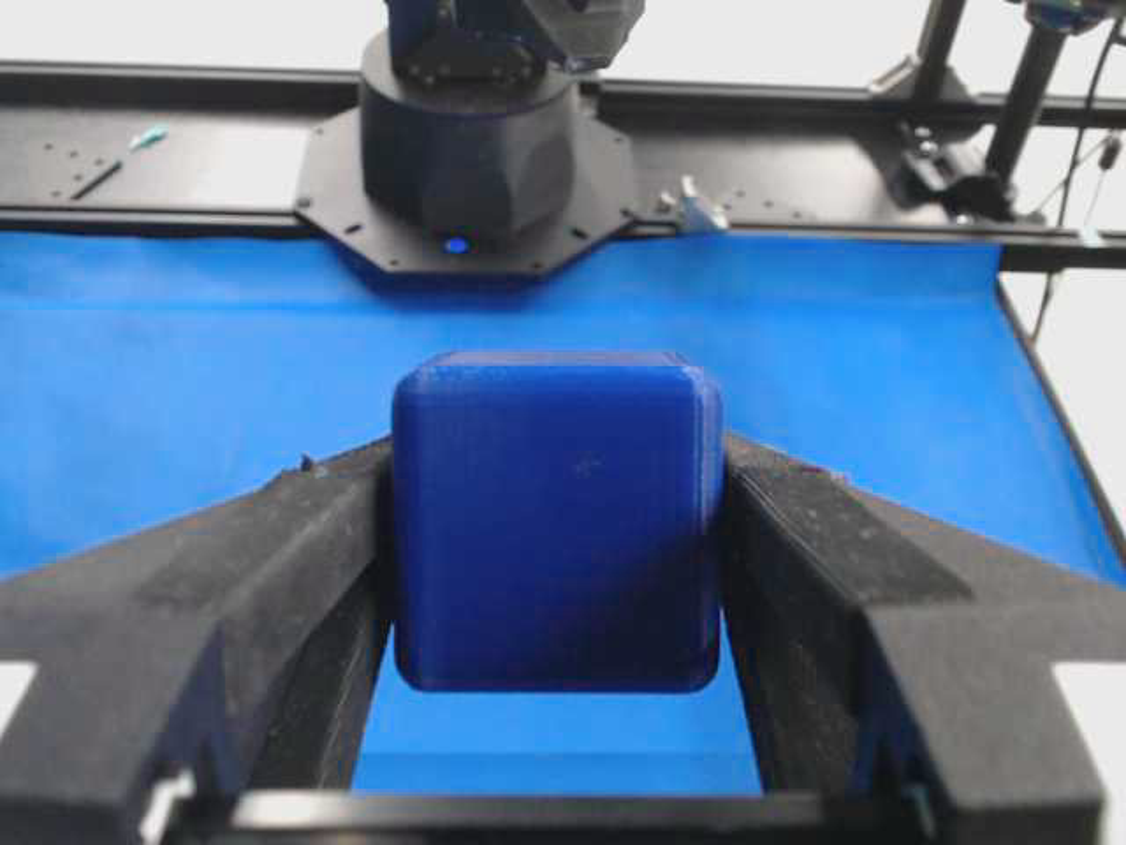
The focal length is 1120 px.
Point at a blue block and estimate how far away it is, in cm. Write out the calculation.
Position in the image: (560, 474)
Edge pixels: (396, 521), (711, 521)
Apparent span = 711 - 396 = 315 px
True span ≈ 4.1 cm
Distance from the camera = focal length * true span / apparent span = 1120 * 4.1 / 315 = 14.6 cm
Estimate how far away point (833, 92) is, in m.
0.772
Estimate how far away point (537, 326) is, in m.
0.602
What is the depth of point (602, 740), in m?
0.433
